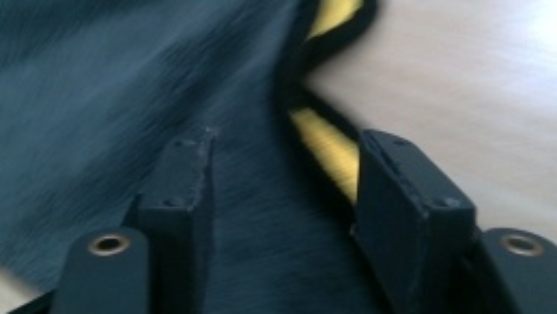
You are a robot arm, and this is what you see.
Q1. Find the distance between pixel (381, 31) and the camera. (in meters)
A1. Close to 0.17 meters.

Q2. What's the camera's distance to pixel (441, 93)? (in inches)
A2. Somewhere near 6 inches.

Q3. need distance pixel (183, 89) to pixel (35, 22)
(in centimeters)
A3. Roughly 8 centimeters in a straight line.

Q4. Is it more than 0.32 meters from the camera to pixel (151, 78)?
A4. no

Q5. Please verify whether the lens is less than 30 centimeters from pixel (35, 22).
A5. yes

